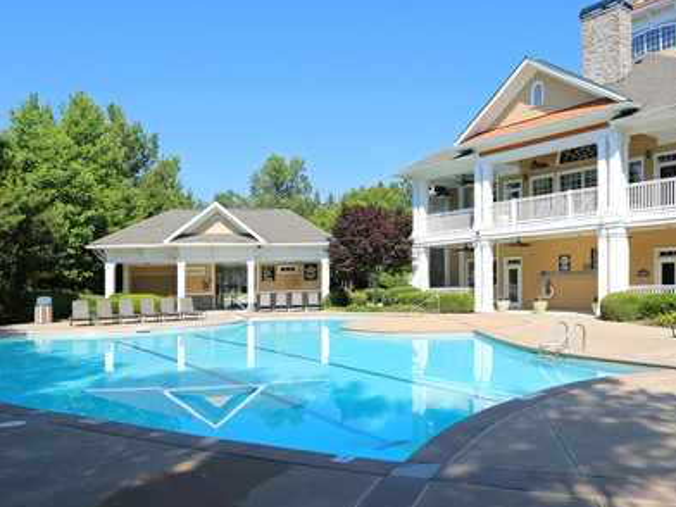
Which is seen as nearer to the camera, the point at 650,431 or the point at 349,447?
the point at 650,431

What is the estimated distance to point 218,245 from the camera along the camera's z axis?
1228 inches

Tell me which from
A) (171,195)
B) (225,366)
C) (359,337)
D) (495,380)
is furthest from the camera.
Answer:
(171,195)

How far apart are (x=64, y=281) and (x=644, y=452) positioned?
119ft

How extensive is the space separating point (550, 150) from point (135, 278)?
25.1 metres

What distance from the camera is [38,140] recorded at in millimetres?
35548

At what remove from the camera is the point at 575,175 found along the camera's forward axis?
23.1m

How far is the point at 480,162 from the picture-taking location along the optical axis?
2431 centimetres

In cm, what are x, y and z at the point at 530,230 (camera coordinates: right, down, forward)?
(775, -93, 2177)

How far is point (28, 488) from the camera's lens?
4622 mm

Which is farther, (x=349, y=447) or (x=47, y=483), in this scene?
(x=349, y=447)

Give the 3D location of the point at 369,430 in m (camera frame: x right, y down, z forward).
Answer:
(0.47, 2.42, 7.71)

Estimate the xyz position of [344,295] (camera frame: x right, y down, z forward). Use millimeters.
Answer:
(469, 2329, 31233)

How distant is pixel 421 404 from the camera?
29.4 feet

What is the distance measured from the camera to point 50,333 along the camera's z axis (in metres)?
20.6

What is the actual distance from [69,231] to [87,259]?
2766 millimetres

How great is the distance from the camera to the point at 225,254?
32.0 m

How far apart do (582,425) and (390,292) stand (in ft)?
74.3

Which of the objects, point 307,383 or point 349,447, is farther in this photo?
point 307,383

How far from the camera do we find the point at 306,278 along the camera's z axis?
34195 mm

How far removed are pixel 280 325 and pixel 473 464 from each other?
20.0 meters

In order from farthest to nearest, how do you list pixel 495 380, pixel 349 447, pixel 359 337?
pixel 359 337 → pixel 495 380 → pixel 349 447

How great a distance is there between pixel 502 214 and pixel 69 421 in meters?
19.6
